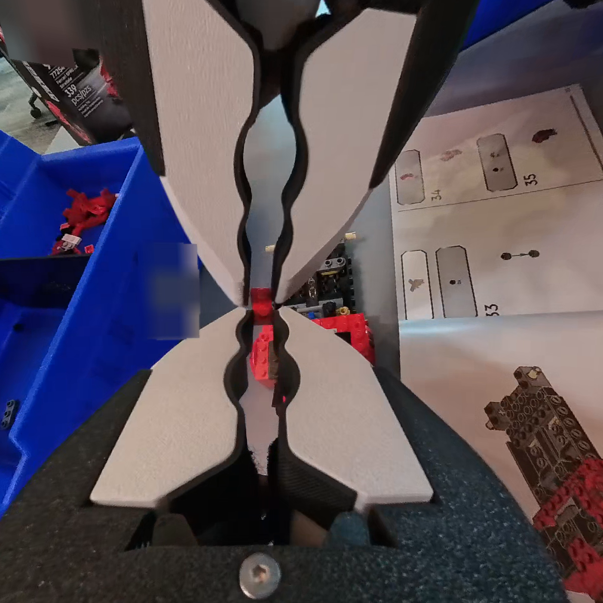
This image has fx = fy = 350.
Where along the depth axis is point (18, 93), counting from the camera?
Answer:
268.2 centimetres
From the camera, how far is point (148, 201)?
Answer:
20.3 centimetres
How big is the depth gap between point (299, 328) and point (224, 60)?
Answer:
2.1 centimetres
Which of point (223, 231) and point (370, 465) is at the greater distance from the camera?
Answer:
point (223, 231)
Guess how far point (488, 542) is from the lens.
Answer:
5.7 centimetres
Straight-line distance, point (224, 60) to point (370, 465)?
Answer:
10.1 centimetres
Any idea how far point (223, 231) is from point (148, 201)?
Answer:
11.7 centimetres
